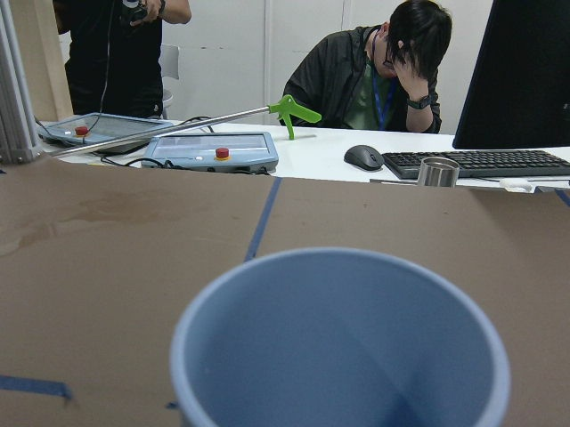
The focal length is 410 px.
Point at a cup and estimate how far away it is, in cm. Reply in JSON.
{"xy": [438, 171], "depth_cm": 62.0}
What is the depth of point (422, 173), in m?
0.634
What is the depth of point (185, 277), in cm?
38.2
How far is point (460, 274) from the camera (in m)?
0.401
